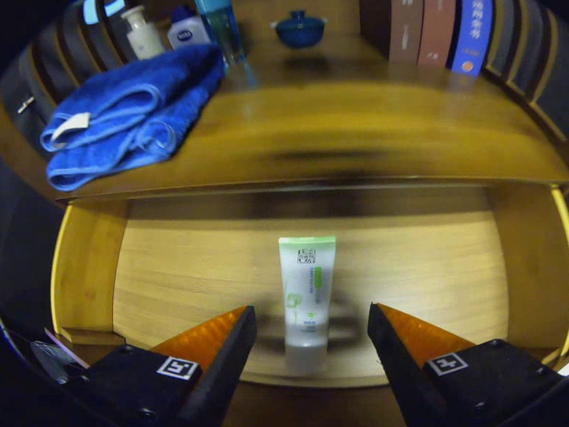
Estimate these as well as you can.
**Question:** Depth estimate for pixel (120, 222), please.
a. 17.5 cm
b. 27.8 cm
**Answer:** b.

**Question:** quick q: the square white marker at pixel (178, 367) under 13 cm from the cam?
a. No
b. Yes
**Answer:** b.

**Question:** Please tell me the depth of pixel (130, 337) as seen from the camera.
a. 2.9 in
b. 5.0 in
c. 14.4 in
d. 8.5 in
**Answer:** d.

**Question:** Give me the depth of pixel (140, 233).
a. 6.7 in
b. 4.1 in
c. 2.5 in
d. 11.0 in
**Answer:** d.

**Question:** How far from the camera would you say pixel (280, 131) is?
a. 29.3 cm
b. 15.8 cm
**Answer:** b.

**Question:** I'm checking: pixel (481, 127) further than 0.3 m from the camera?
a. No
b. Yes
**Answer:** a.

